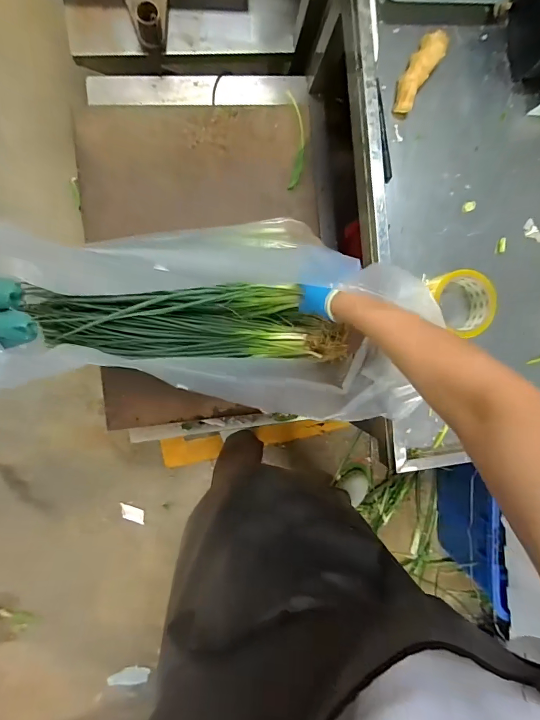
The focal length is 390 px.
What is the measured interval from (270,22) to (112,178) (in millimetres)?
533

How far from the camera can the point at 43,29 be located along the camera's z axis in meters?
1.124

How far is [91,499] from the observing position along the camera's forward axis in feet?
4.310

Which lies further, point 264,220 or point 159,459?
point 159,459

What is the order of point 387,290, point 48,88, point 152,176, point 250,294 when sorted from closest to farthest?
1. point 387,290
2. point 250,294
3. point 152,176
4. point 48,88

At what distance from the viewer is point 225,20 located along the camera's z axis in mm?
842

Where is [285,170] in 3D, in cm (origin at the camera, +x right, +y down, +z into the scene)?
(3.0, -37.7, 76.7)

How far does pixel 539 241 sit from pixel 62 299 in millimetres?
753

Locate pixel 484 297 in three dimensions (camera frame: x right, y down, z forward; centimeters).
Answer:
(31.1, -9.0, 55.7)

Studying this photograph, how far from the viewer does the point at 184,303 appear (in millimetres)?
618

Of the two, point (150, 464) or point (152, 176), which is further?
point (150, 464)

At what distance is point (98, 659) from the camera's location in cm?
129.5

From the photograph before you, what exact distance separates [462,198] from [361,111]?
0.654 ft

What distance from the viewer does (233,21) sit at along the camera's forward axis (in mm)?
851

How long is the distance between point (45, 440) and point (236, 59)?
4.164 ft

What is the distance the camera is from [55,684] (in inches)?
49.75

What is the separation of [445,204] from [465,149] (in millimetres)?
90

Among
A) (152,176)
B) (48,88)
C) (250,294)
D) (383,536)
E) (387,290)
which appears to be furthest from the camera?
(383,536)

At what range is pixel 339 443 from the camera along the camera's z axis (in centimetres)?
141.1

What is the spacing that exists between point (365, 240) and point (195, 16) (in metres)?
0.648

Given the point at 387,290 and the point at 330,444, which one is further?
the point at 330,444

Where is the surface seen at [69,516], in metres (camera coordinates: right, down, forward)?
(-0.686, 0.536, 1.317)

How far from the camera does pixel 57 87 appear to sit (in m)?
1.214
